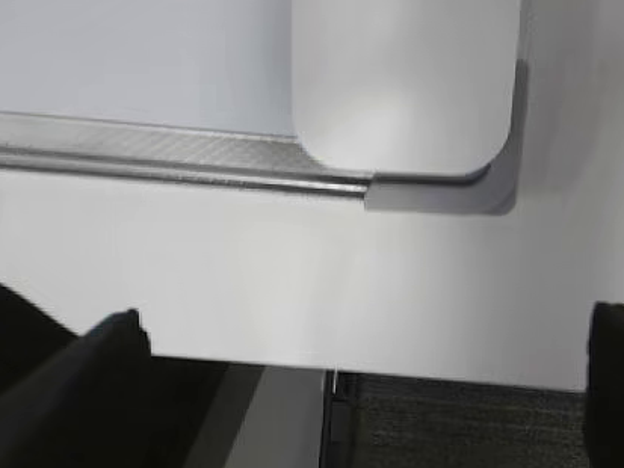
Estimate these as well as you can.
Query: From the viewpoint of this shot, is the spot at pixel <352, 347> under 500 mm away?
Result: yes
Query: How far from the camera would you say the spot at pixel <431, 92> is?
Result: 203 mm
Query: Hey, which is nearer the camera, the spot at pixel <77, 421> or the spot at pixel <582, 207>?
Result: the spot at pixel <77, 421>
